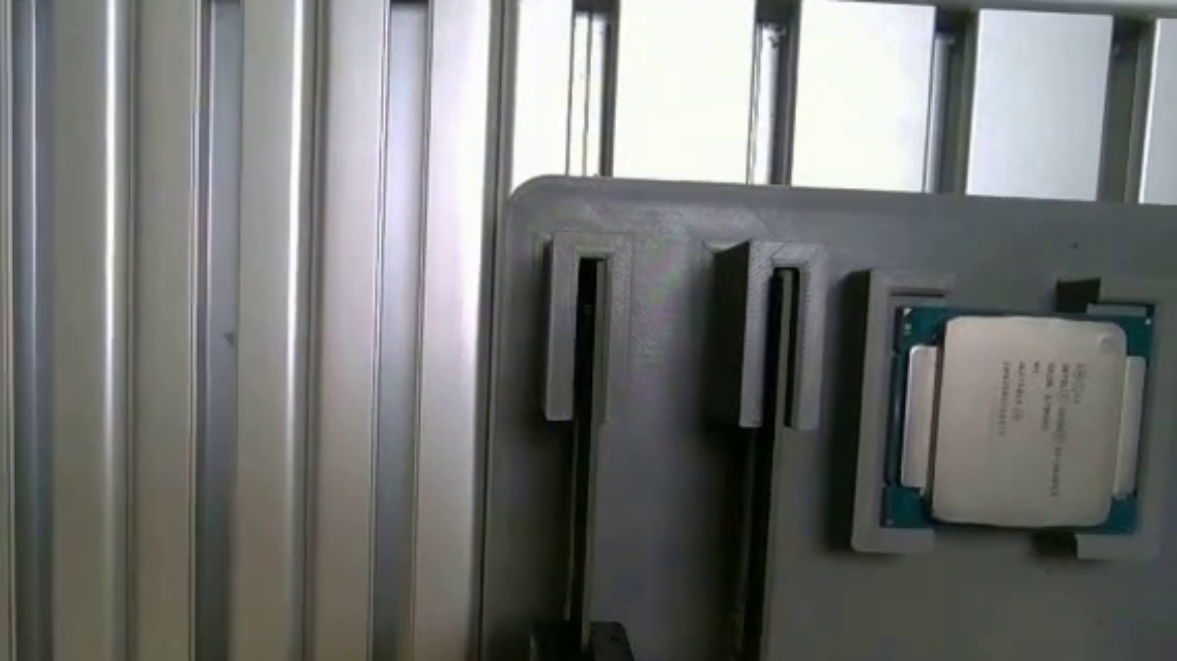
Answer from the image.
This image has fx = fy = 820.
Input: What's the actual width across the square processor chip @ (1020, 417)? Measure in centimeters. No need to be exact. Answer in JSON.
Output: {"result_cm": 5}
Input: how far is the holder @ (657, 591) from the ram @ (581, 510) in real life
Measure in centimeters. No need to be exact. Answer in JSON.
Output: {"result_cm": 3}
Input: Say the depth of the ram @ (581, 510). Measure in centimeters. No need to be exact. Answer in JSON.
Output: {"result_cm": 17}
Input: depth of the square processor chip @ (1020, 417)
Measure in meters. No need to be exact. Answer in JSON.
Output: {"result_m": 0.16}
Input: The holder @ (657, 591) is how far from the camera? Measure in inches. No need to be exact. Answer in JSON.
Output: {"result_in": 7}
